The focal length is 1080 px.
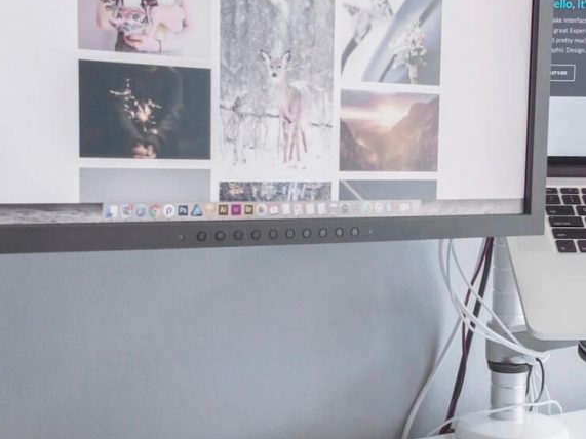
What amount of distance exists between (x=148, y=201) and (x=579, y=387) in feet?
2.24

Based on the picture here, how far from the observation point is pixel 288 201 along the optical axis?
80 centimetres

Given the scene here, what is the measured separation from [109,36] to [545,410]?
0.68 m

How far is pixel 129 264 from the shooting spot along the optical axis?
94cm

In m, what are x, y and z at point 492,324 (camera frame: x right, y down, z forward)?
(0.20, 0.10, 1.06)

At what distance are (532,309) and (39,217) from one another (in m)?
0.45

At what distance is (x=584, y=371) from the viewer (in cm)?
124

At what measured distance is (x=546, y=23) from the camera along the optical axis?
0.89 meters

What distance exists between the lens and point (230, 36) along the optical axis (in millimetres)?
763

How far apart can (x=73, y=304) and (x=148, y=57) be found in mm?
265

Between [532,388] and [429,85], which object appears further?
[532,388]

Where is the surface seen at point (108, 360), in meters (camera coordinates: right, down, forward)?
(-0.16, 0.12, 0.94)

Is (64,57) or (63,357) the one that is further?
(63,357)

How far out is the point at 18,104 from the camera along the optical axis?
2.28 feet

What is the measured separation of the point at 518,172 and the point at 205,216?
284 millimetres

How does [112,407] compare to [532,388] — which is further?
[532,388]

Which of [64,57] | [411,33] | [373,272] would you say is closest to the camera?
[64,57]

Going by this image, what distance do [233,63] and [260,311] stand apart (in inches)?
12.4

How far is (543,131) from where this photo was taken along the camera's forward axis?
90 cm

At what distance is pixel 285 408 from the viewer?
3.39ft

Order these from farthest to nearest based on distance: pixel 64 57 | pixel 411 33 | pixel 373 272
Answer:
pixel 373 272, pixel 411 33, pixel 64 57

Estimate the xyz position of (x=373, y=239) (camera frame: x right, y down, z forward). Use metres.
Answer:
(0.06, 0.02, 0.83)

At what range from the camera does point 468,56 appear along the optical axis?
0.86 m
